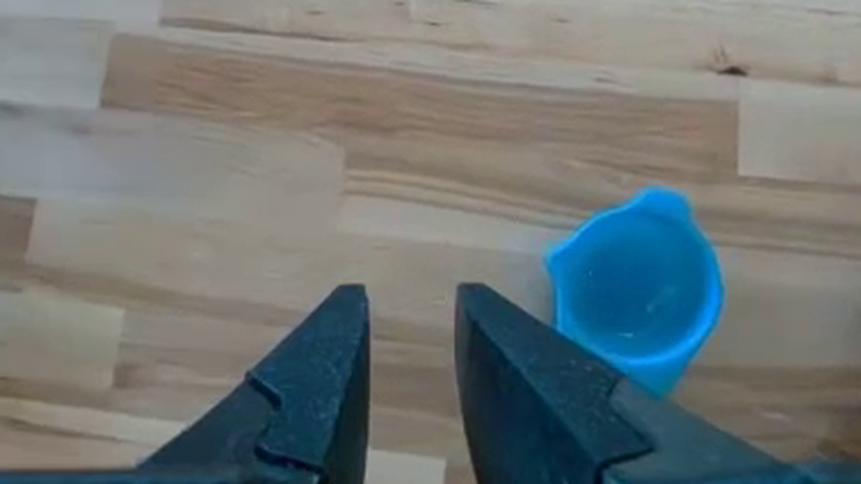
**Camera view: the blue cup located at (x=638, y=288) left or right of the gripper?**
Right

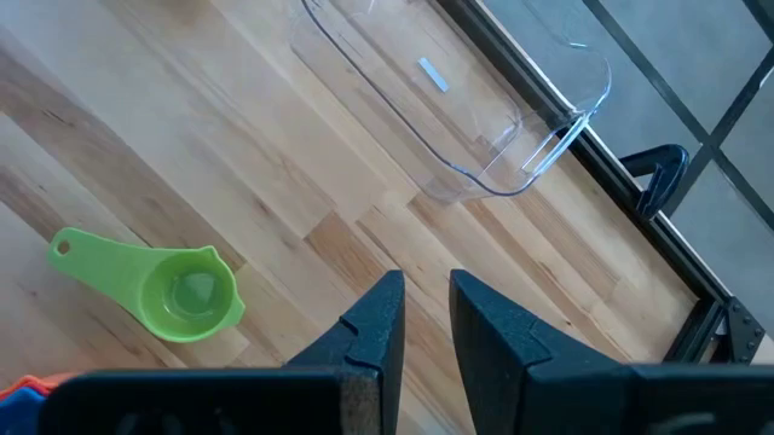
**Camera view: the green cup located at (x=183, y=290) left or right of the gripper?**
Left

